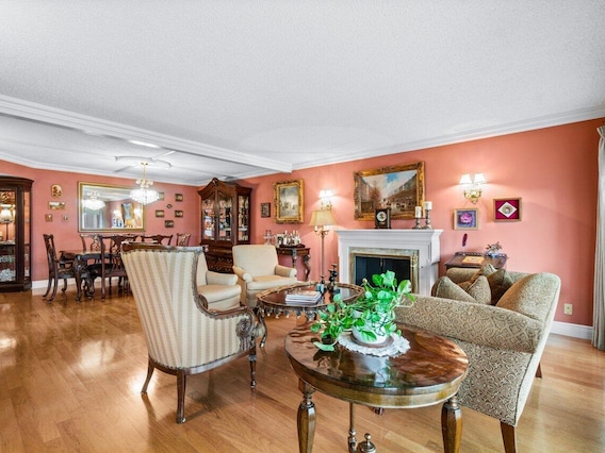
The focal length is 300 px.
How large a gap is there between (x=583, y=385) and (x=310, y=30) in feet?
10.7

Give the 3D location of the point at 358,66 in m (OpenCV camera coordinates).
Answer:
(0.44, -1.26, 2.42)

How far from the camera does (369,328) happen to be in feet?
4.13

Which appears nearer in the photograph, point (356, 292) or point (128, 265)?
point (128, 265)

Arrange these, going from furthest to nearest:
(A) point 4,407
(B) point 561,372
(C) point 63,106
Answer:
(C) point 63,106
(B) point 561,372
(A) point 4,407

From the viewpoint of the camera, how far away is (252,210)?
6901mm

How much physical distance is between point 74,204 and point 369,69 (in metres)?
6.54

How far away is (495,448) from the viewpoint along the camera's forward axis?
1.69 meters

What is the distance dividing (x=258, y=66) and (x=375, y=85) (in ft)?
3.47

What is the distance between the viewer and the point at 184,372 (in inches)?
77.1

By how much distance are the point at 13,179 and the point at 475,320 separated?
733cm

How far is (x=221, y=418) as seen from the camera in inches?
75.7

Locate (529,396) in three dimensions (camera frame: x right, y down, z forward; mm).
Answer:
(1629, 1221, 2242)

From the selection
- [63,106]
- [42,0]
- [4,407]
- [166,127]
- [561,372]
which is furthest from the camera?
[166,127]

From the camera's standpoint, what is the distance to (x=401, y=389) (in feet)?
3.33

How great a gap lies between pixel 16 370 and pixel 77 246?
4.50 m

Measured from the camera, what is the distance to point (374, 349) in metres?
1.27

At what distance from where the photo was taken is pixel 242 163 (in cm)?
535

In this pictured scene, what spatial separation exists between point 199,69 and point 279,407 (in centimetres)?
260

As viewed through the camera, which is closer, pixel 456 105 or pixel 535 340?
pixel 535 340

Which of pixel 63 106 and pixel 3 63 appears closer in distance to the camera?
pixel 3 63

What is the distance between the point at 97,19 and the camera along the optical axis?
5.96 feet

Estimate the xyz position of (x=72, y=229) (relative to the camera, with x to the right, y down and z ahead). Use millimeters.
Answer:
(-4782, 56, 6185)
